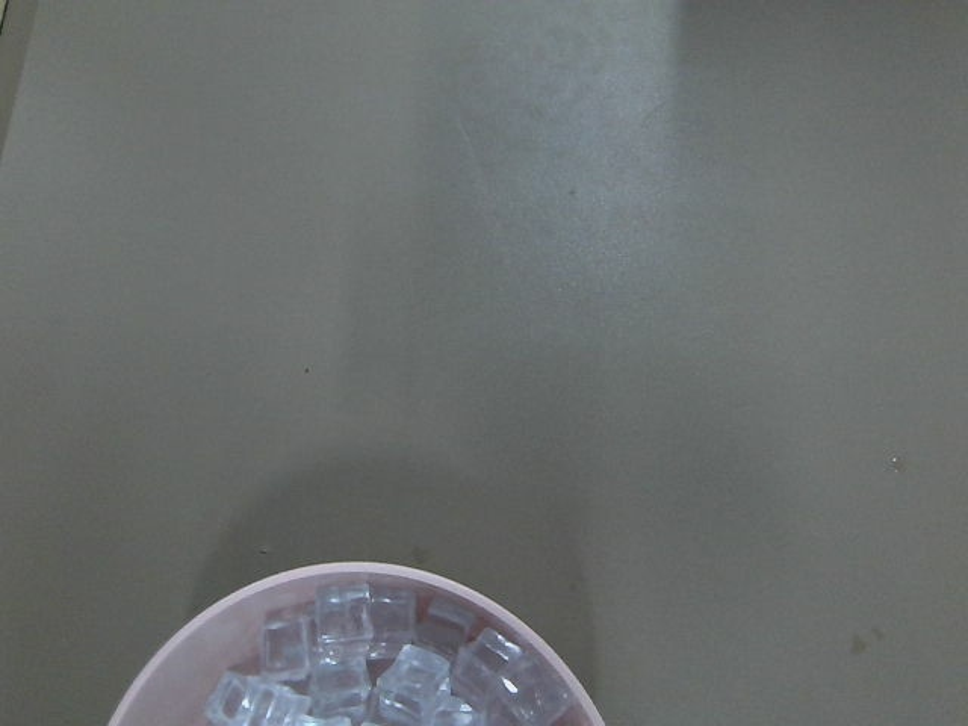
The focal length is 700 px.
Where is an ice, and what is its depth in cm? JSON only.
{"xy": [390, 604], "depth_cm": 29.7}
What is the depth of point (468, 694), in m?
0.288
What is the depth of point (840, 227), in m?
0.367
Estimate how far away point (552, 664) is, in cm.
24.4
